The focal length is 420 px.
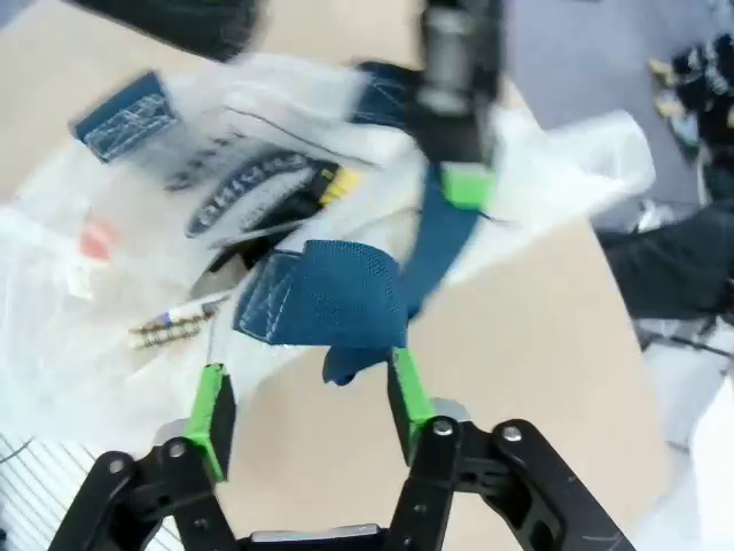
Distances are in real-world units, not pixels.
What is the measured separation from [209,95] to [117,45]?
0.512 ft

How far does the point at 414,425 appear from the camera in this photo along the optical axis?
0.108 metres

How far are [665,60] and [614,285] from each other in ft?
6.472

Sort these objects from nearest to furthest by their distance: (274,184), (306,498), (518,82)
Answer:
(274,184), (306,498), (518,82)

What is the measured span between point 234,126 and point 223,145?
19mm

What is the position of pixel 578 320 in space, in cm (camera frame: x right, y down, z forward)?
(25.3, 4.5, 45.7)

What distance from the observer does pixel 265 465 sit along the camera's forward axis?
0.401 metres

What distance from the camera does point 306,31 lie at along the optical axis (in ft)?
1.249

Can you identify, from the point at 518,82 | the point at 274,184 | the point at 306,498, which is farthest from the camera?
the point at 518,82

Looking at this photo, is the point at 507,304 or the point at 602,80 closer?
the point at 507,304

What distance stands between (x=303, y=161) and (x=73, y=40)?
32.6 cm

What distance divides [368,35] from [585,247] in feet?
1.136

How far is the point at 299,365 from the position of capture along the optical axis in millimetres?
402

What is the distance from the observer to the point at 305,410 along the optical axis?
0.405 meters

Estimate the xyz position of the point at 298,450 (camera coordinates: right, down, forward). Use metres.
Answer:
(-0.071, 0.173, 0.406)

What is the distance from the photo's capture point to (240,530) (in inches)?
15.78

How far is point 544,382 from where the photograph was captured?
45.3 centimetres

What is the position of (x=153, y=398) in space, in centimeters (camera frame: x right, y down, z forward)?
(-20.8, 11.2, 35.9)

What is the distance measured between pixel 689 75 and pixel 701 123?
265 mm

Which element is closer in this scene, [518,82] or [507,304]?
[507,304]

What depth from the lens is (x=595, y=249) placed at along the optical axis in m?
0.457

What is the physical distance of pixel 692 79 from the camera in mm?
1482
